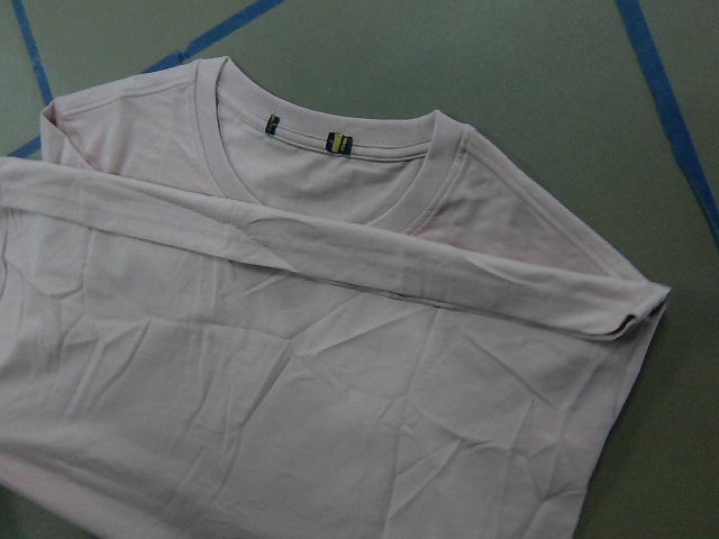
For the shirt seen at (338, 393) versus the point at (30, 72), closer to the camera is the shirt seen at (338, 393).
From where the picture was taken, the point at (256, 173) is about 0.353 m away.
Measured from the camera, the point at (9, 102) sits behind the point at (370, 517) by 0.095 m.
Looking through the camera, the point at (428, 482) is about 0.323 m away.
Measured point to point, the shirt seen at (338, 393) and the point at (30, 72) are 0.361 m apart.
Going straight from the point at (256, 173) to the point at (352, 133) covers 0.073 m.
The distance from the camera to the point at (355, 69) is 0.327 m.
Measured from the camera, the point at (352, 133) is 0.329 m away.
